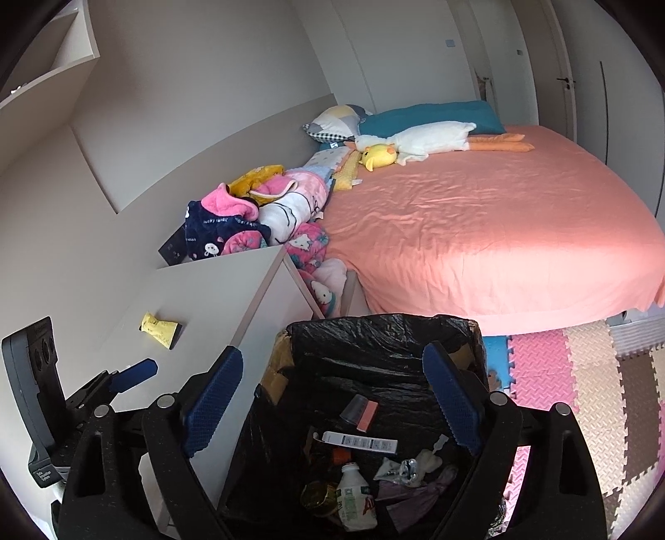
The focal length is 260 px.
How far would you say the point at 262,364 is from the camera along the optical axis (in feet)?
1.242

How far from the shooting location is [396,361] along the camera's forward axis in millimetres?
408

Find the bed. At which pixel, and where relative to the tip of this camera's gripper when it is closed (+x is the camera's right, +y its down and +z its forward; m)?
[499,233], offset (0.529, -0.185, 0.551)

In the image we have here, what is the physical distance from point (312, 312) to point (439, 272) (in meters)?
0.436

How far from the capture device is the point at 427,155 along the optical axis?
1265 millimetres

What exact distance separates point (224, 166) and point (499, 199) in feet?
3.660

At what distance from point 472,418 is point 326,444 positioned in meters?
0.463

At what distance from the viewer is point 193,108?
743 mm

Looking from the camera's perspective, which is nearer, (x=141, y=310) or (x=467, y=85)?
(x=141, y=310)

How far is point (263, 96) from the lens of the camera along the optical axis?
118.1cm

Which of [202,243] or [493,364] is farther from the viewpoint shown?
[493,364]

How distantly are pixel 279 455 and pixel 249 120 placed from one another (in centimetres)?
137.2

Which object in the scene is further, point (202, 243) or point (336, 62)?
point (336, 62)

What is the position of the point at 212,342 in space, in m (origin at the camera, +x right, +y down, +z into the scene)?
(-0.173, 0.090, 0.331)

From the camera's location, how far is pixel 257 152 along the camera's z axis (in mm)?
1129

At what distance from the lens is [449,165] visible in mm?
1108

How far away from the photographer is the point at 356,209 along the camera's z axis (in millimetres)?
1046

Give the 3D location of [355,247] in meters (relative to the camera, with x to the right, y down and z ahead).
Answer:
(0.075, -0.109, 0.853)
